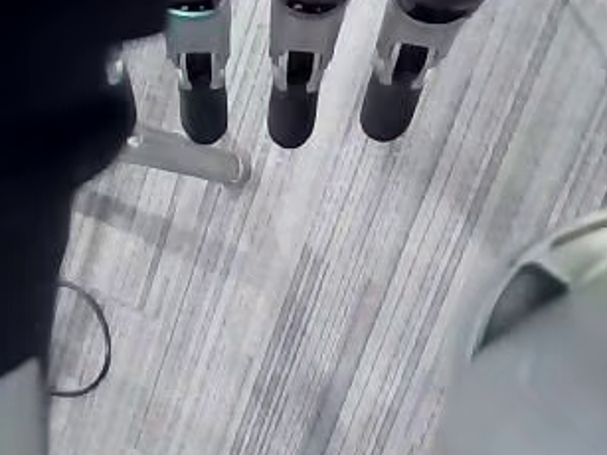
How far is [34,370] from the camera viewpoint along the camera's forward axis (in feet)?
0.218

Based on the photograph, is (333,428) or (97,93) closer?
(97,93)

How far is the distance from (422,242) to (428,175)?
2.58 inches

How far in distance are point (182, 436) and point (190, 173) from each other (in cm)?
30.7

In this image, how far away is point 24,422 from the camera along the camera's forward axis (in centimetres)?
6.7

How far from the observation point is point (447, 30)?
0.141m

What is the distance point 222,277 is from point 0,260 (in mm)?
616

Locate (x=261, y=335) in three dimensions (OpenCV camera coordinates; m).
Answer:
(-0.046, 0.119, 0.653)

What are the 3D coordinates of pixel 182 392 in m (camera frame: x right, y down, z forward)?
(-0.141, 0.193, 0.678)

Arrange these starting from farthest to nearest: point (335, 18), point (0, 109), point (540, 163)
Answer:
point (540, 163), point (335, 18), point (0, 109)

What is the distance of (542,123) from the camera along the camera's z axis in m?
0.581

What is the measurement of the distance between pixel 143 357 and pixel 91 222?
180mm

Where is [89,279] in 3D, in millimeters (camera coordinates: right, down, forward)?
(-268, 66, 718)

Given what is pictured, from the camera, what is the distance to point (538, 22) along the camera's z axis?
0.586m

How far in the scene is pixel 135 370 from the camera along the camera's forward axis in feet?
2.284

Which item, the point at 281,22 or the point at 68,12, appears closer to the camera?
the point at 68,12

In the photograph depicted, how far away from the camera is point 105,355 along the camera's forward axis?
0.709 m

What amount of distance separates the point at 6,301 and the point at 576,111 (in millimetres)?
589

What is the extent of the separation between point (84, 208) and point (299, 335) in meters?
0.315

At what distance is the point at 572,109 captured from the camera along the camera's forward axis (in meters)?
0.575

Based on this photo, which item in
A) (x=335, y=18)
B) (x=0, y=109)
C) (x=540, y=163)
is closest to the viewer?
(x=0, y=109)

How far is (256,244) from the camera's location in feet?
2.152
